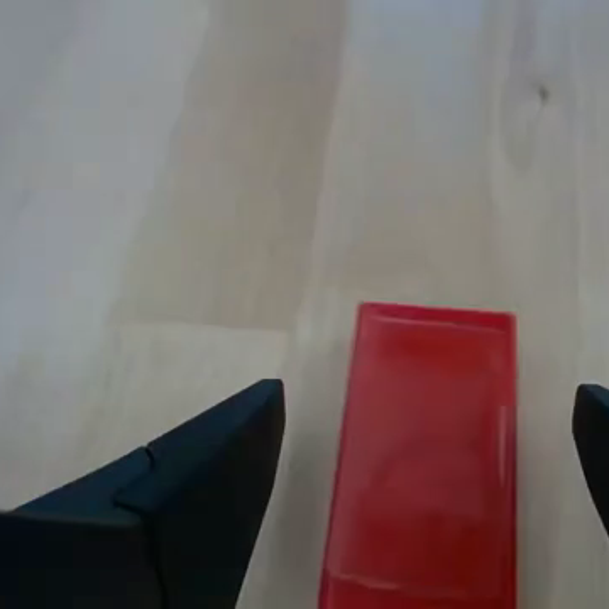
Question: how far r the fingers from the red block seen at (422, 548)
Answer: ~1.0 in

